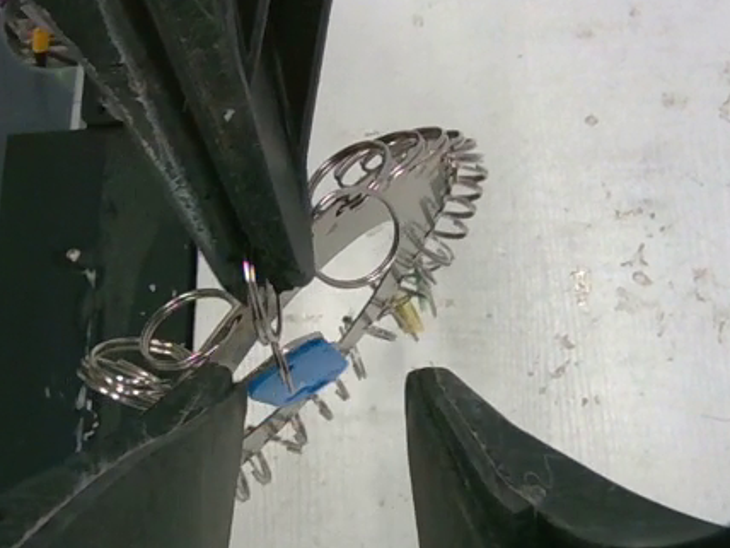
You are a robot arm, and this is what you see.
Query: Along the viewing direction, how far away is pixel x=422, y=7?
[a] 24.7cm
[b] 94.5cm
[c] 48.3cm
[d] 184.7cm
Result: c
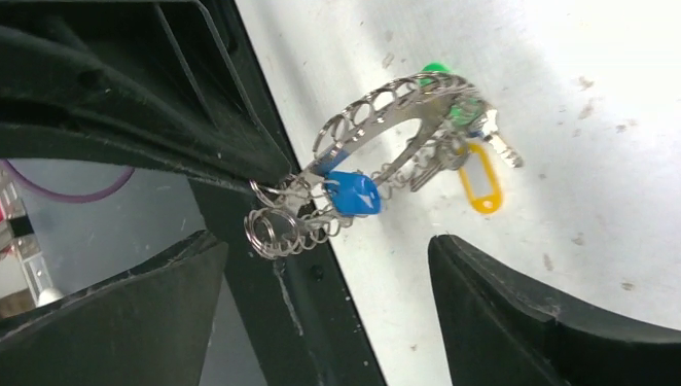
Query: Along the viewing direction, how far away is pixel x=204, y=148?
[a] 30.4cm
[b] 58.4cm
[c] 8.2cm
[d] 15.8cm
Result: d
